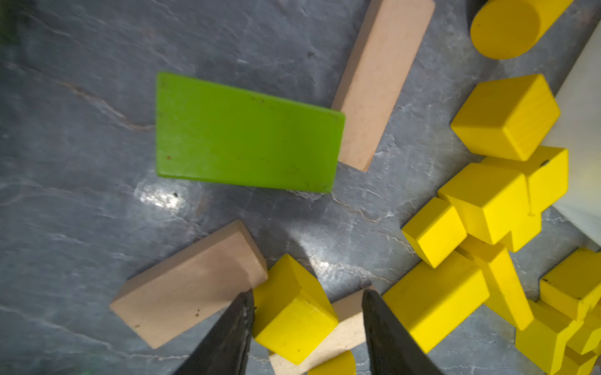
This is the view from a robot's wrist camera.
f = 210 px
<question>What's the distance between the yellow cube at (292,311) and pixel (489,131) (inches)? Digits only.</question>
<answer>5.0</answer>
<question>What's the distance between pixel (480,321) and pixel (444,47) (inches)? Digits only.</question>
<answer>9.0</answer>
<question>What's the distance between pixel (157,246) and pixel (480,288) (inches)? Digits only.</question>
<answer>7.4</answer>
<question>What's the distance between pixel (103,305) and pixel (456,74) (inches)? Digits only.</question>
<answer>8.5</answer>
<question>Which of the yellow cube at (292,311) or pixel (480,321) is the shorter distance from the camera?</question>
<answer>yellow cube at (292,311)</answer>
